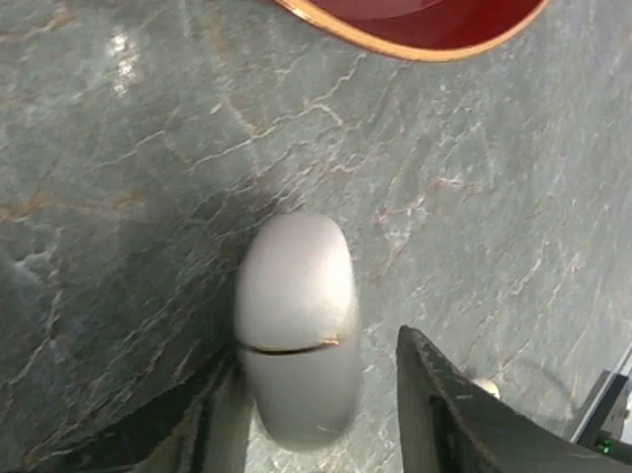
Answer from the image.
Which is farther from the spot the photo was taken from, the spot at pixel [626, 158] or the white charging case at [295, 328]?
The spot at pixel [626, 158] is the more distant one.

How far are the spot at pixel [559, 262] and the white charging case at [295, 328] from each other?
That's roughly 26.4 centimetres.

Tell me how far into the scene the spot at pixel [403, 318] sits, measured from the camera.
It's about 21.4 centimetres away.

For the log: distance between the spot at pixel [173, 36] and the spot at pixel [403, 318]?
That's roughly 12.8 centimetres.

